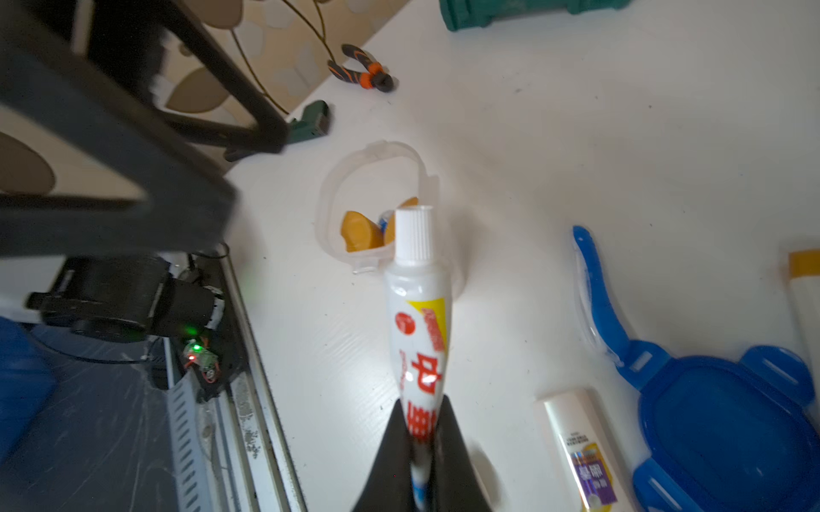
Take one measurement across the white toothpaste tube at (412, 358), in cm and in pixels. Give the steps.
Real size ≈ 1.4 cm
Edge pixels: (392, 360), (447, 355)
Size in pixels = √((447 - 392)² + (360 - 355)²) = 55 px
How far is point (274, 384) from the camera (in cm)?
30.7
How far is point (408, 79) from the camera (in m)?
0.42
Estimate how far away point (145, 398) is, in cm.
35.8
